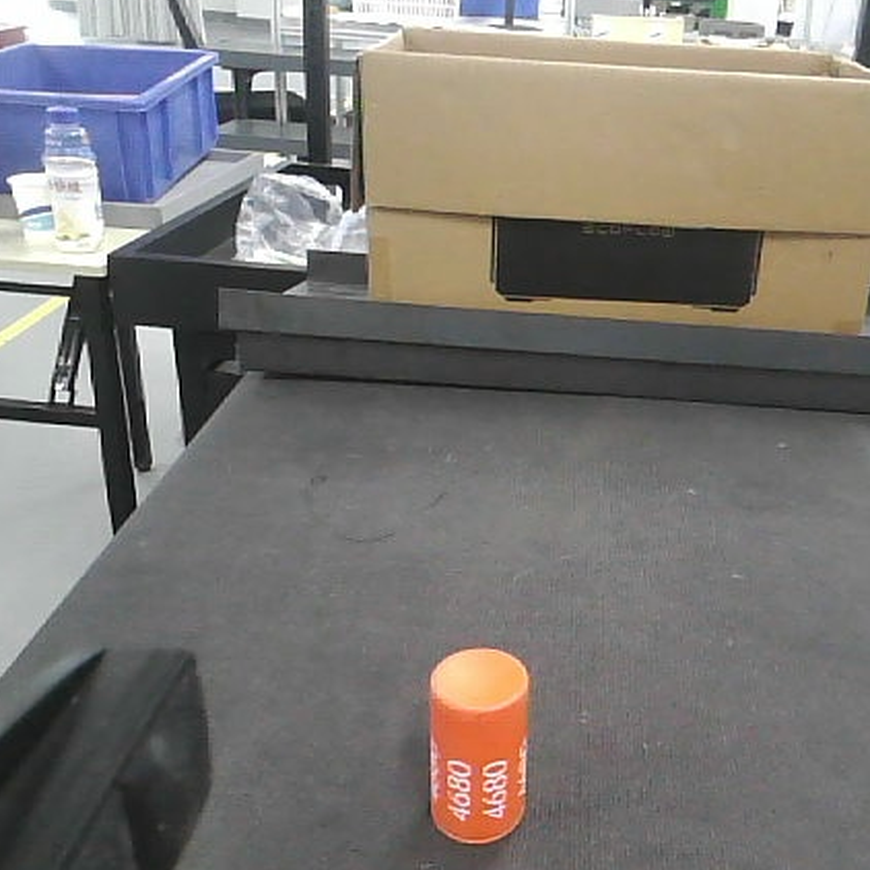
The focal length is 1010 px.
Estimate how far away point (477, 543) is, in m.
0.707
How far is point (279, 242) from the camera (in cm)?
139.3
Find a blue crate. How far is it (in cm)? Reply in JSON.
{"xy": [149, 141], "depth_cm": 145.4}
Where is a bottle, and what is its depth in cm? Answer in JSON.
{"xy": [69, 174], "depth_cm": 130.6}
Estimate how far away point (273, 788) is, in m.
0.497
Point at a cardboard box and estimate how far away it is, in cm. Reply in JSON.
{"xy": [629, 174], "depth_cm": 89.4}
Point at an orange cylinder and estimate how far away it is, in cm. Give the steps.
Position in the image: (479, 747)
Edges: (480, 648), (480, 844)
Size in the image = 844 - 648 = 196 px
True size: about 9.0 cm
Depth = focal length * true size / size in the image = 1010 * 9.0 / 196 = 46.4 cm
